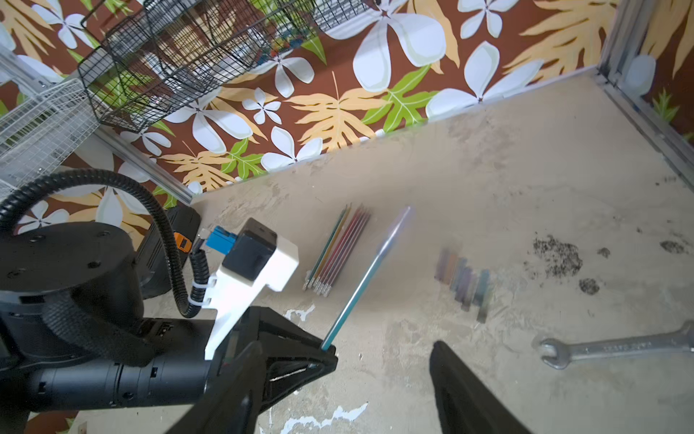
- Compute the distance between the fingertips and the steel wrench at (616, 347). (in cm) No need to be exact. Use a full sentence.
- The gap between the jaw tips and the steel wrench at (616, 347) is about 34cm.
